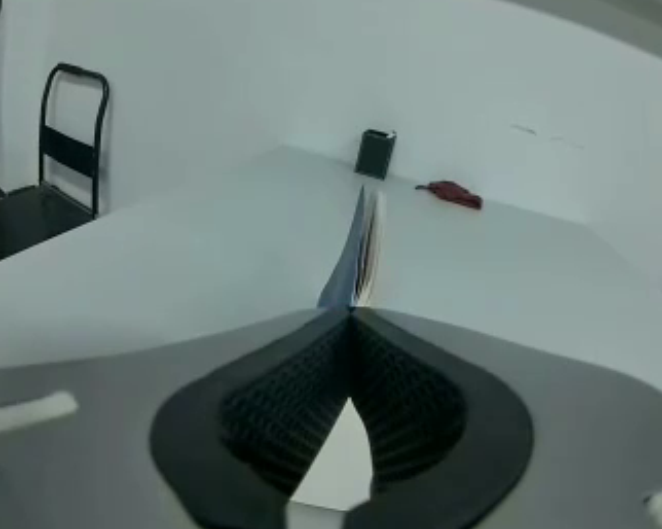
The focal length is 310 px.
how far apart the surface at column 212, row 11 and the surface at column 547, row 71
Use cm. 147.9cm.
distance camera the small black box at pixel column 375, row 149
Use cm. 104.7cm.
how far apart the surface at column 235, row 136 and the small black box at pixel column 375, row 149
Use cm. 71.5cm.
